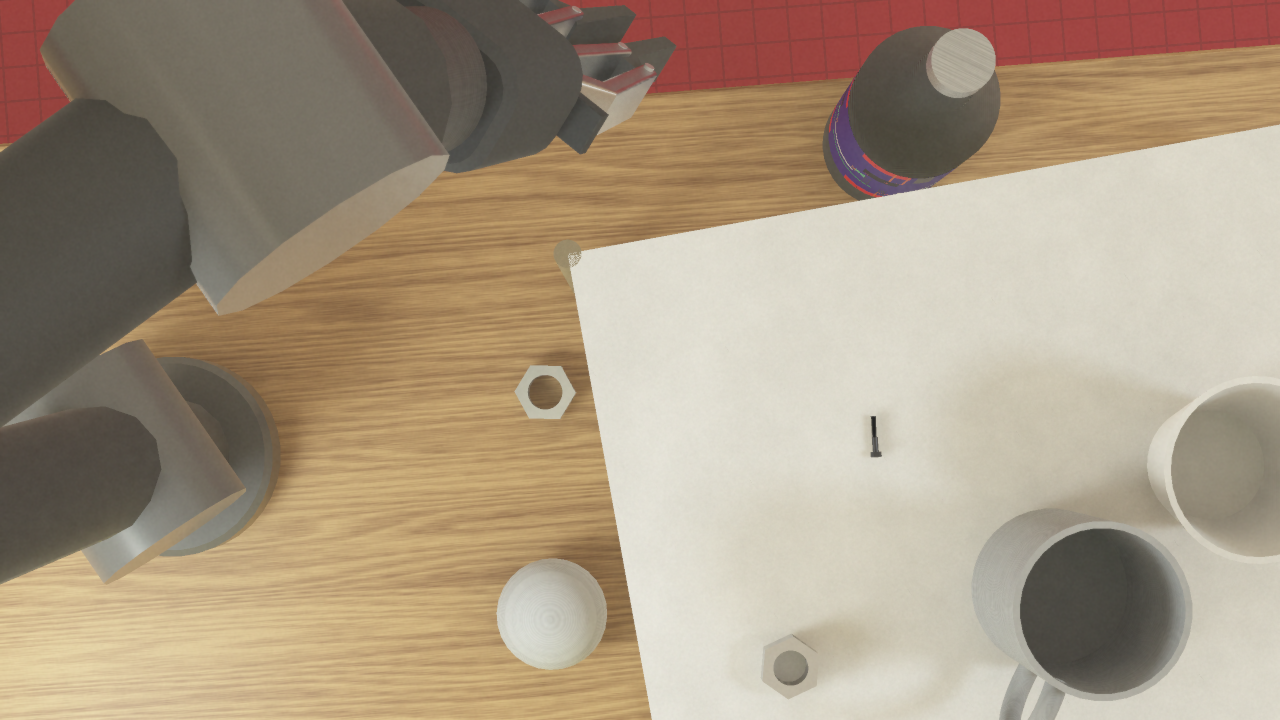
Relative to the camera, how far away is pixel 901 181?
1.107m

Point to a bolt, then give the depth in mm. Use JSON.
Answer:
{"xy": [874, 439], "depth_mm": 962}

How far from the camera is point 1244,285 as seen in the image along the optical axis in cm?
96.8

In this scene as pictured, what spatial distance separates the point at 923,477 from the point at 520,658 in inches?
12.83

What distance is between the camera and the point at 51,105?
200.7cm

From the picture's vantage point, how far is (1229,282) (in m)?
0.968

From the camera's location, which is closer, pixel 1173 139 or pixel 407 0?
pixel 407 0

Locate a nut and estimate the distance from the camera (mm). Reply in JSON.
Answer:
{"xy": [799, 683], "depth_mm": 949}

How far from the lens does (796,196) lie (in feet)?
4.061

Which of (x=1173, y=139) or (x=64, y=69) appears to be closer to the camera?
(x=64, y=69)

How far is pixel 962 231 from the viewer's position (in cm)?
96.8

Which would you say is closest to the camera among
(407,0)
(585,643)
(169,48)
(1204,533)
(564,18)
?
(169,48)

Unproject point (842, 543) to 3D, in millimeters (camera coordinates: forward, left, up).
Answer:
(965, -97, -88)

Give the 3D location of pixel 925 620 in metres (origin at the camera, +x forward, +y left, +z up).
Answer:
(0.964, -0.136, -0.124)

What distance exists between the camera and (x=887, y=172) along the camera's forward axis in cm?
109.1

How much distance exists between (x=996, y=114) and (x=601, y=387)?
0.856 feet

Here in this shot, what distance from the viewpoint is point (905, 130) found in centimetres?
102.4

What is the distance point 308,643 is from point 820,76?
979 mm

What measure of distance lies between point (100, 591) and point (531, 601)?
274mm
